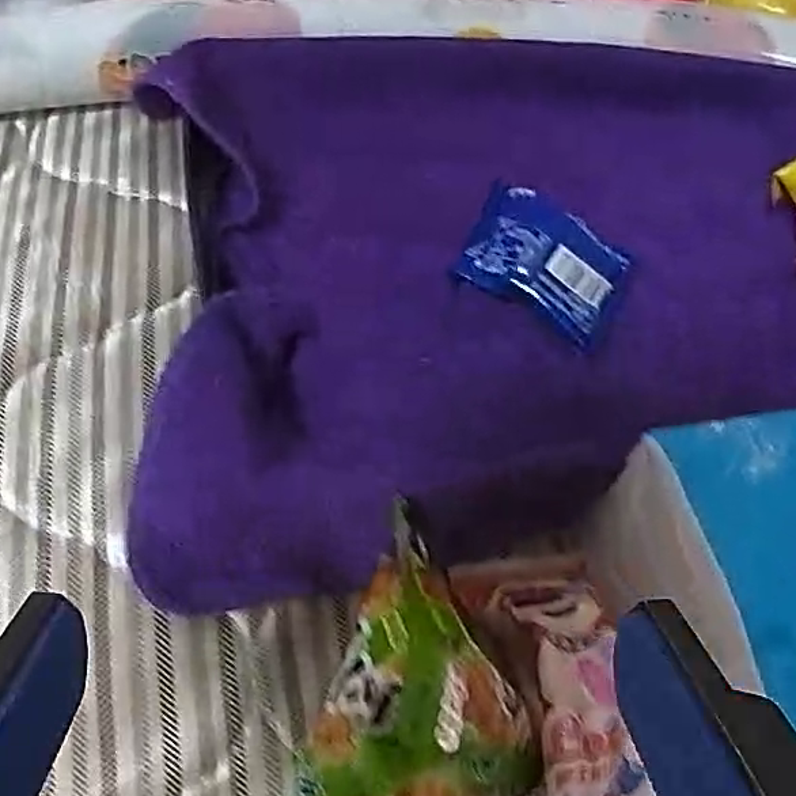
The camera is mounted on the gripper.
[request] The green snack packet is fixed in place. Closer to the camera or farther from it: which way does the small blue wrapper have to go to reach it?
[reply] closer
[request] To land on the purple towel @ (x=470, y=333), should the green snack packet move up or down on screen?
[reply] up
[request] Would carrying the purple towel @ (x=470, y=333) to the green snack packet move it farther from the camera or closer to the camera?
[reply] closer
